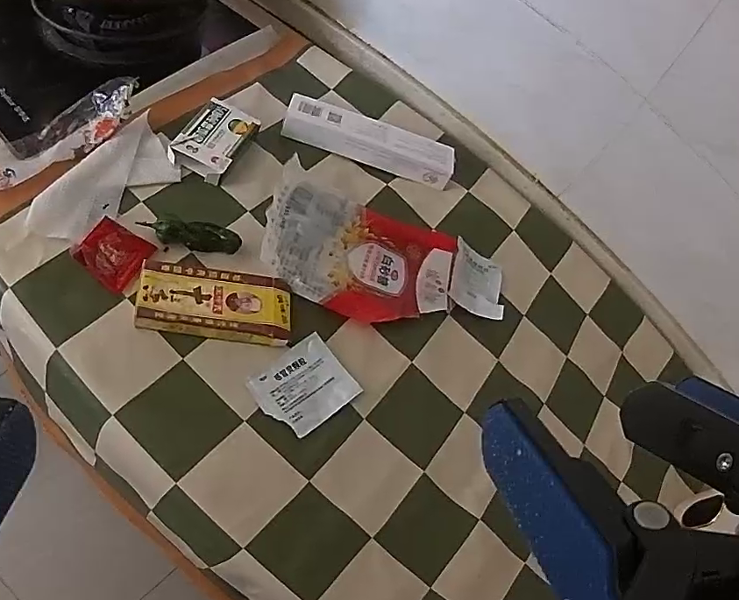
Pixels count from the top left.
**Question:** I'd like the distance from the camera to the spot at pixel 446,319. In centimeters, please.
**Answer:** 58.3 centimeters

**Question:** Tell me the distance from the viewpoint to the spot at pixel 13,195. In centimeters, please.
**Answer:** 44.0 centimeters

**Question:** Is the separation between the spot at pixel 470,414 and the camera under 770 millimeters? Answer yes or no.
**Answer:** Yes

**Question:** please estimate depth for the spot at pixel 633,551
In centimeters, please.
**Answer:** 7.6 centimeters

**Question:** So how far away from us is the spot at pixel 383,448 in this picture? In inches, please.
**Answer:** 19.1 inches

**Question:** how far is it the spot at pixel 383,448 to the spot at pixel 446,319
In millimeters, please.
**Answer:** 166 millimeters

